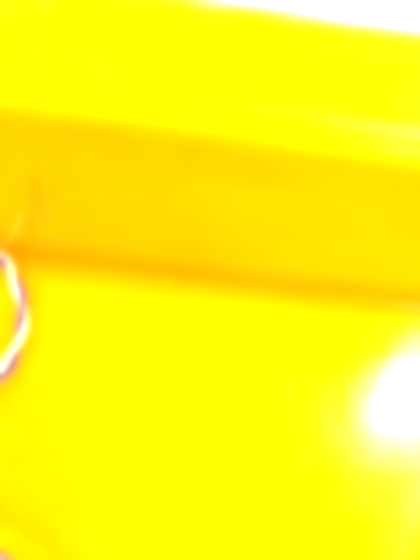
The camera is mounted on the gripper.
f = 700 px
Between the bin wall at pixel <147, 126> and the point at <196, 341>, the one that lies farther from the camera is the point at <196, 341>.
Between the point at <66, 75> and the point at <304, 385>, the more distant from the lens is the point at <304, 385>.
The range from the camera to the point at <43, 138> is 85 mm.
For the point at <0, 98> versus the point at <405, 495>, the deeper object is the point at <405, 495>.
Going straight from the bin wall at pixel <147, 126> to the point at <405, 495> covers 98 mm.
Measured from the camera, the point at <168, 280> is 141 mm away.
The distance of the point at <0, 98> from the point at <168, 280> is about 69 mm.
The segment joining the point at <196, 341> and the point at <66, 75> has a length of 74 mm.
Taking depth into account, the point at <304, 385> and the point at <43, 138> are 80 mm apart.
